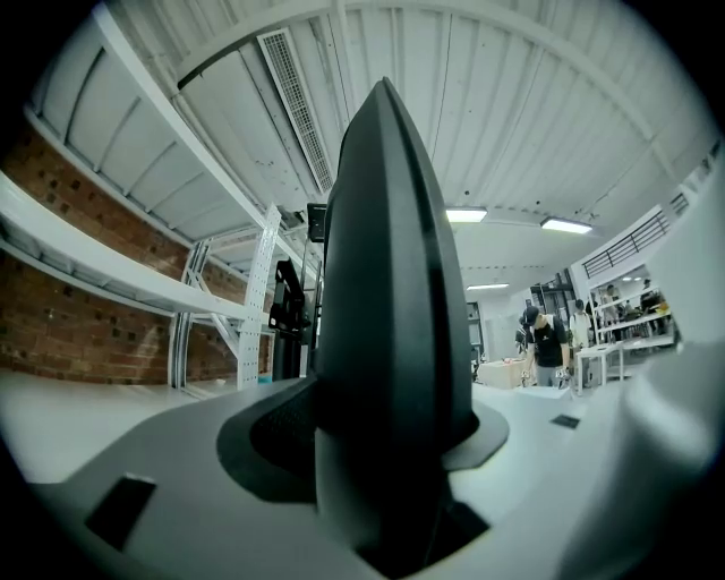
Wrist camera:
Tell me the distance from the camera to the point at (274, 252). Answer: 99.2 cm.
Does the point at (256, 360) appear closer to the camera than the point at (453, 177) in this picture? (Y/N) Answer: Y.
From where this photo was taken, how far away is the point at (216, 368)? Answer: 94.6 cm.
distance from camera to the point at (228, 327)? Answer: 65.3 cm.
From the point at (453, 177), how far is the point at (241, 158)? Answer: 195.2 cm.
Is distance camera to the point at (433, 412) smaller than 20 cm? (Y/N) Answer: Y.
